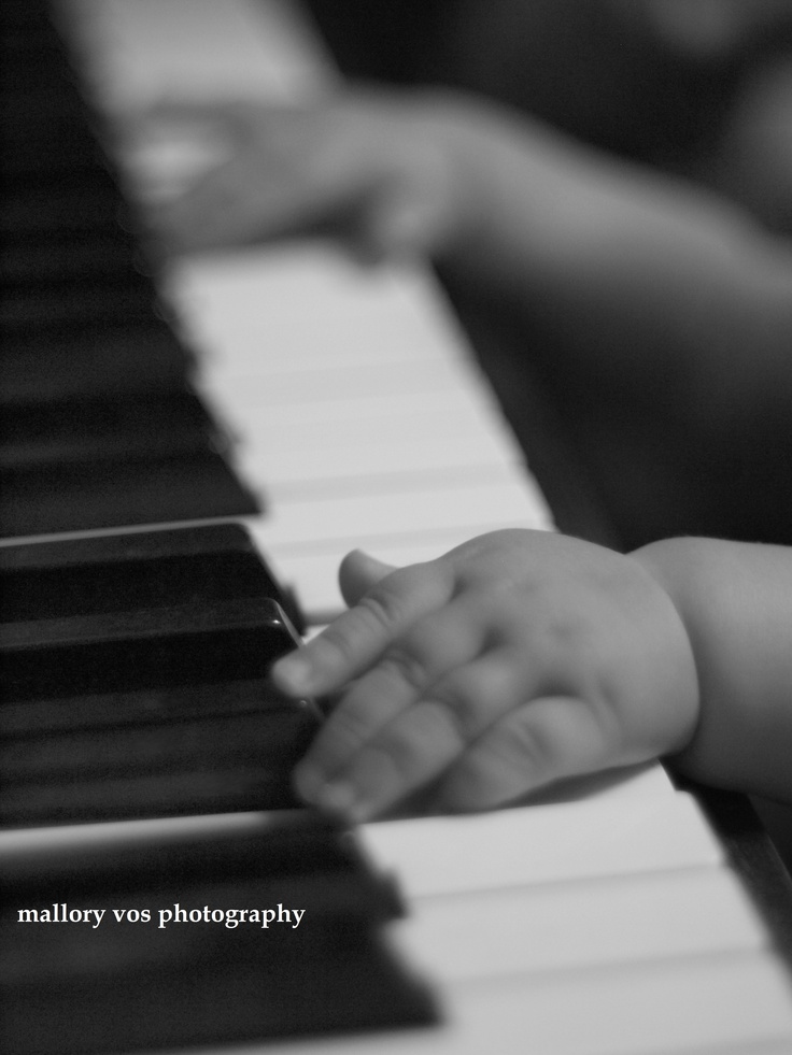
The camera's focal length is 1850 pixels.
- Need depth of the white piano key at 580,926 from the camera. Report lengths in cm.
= 26.2
